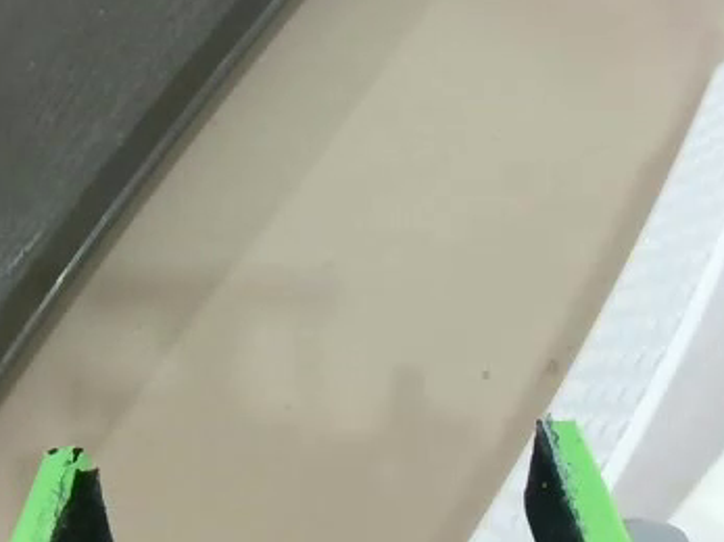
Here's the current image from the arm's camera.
Query: From where this photo was taken, how far away is the spot at pixel (297, 55)?
[1] 17.0 in [2] 10.2 in [3] 28.2 in
Result: [2]
Query: distance camera the spot at pixel (601, 171)
[1] 10.9 in [2] 5.3 in
Result: [1]
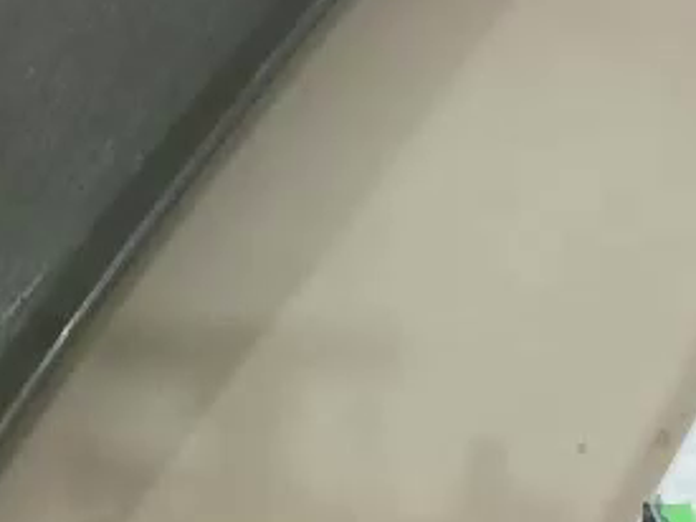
Query: From where this photo was taken, how far away is the spot at pixel (517, 292)?
[1] 10.1 in [2] 5.3 in
Result: [1]
Query: distance camera the spot at pixel (689, 36)
[1] 7.5 in [2] 11.0 in
Result: [2]
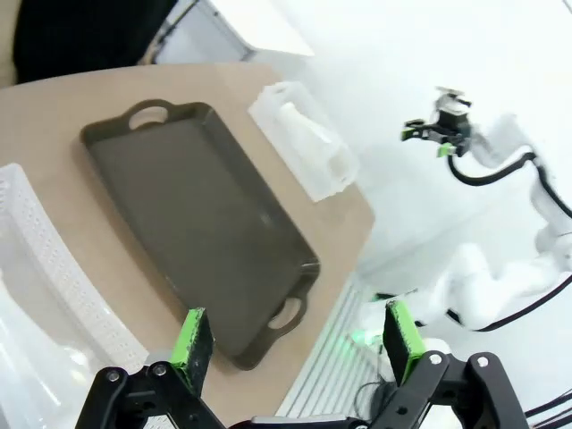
Query: From where this photo was taken, how far away is the spot at pixel (462, 344)?
[1] 115.2 in [2] 56.5 in [3] 80.7 in
Result: [2]
Query: distance camera the spot at pixel (105, 121)
[1] 7.2 in [2] 32.0 in [3] 15.1 in
Result: [3]
